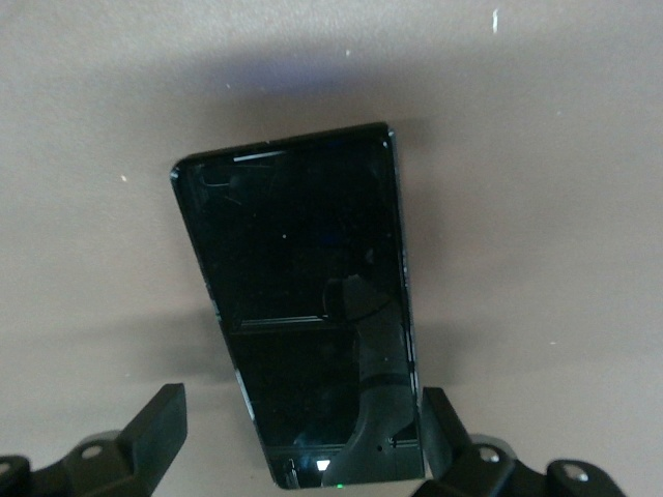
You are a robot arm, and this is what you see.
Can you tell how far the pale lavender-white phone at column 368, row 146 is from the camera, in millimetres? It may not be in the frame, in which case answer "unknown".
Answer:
unknown
How far does the phone at column 300, row 300 lie from the point of view of this shot, in millimetres? It may not be in the frame, in which case answer "unknown".
Answer:
roughly 139mm
Report the depth value at pixel column 162, row 184. (Unit: millimetres)
Answer:
roughly 137mm
Which is at a greater distance from the camera, pixel column 396, row 58 or pixel column 351, row 395?
Answer:
pixel column 351, row 395
